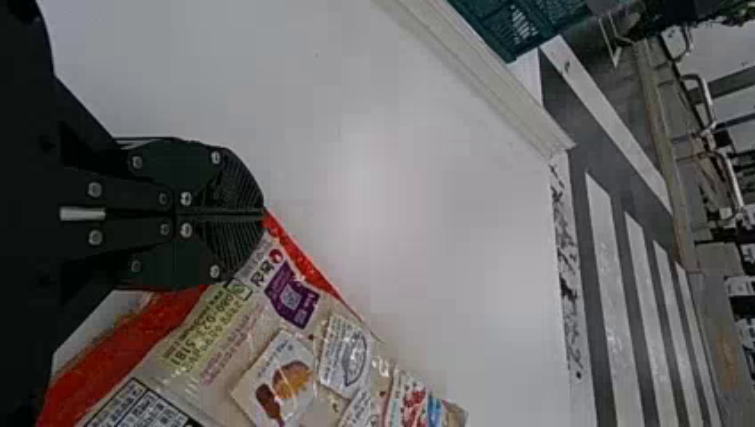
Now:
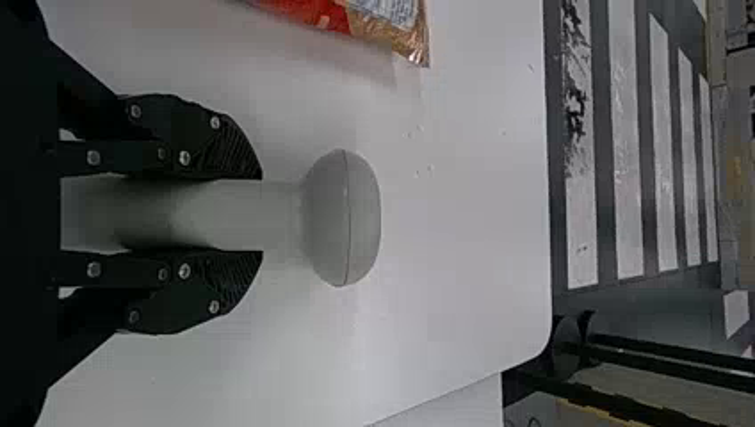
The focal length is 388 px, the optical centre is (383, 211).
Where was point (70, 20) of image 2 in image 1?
out of view
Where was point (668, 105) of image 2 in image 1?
[653, 294]
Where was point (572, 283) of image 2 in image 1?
out of view
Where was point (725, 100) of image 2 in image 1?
[703, 287]
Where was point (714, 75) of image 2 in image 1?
[688, 262]
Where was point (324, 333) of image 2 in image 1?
out of view
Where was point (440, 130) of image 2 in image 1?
out of view
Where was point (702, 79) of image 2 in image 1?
[678, 265]
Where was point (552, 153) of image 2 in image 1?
hidden
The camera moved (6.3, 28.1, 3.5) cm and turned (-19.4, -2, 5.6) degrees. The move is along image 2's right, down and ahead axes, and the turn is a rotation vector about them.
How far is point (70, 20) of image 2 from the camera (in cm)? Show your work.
In image 1: out of view, so can't triangulate
Depth by eye ≈ 16.9 cm
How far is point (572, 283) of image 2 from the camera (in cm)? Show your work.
In image 1: out of view, so can't triangulate
Depth by eye ≈ 212.7 cm
